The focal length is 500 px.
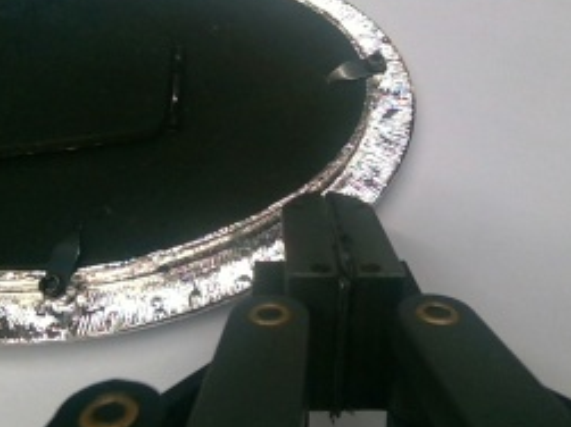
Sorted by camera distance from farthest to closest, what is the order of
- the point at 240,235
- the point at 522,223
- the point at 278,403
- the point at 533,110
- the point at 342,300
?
the point at 533,110 → the point at 522,223 → the point at 240,235 → the point at 342,300 → the point at 278,403

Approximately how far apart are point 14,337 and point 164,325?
3.2 centimetres

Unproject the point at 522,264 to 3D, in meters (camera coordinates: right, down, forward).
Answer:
(0.069, 0.015, 0.144)

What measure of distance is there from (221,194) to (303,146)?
3.4 cm

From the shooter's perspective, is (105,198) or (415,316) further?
(105,198)

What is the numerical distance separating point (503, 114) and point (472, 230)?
5.5 cm

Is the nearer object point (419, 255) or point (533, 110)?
point (419, 255)

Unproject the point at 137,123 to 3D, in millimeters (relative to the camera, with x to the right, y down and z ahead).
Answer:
(-51, -31, 170)

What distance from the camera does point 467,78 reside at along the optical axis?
19.2 cm

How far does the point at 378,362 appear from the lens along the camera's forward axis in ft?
0.26

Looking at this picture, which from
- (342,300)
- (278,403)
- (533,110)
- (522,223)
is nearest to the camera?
(278,403)

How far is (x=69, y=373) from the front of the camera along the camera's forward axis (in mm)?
107

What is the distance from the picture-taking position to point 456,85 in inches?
7.48

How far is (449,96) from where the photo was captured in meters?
0.19

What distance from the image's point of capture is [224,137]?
0.17 meters

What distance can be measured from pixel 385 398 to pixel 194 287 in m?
0.06

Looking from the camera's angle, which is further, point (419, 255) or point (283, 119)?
point (283, 119)

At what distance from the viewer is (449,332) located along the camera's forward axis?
67 mm

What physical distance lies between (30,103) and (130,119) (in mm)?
41

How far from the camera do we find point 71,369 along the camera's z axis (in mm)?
107

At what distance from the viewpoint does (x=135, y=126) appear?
0.17m

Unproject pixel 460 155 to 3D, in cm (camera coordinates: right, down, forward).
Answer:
(6.0, -2.0, 16.9)

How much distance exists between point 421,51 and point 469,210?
3.19 inches
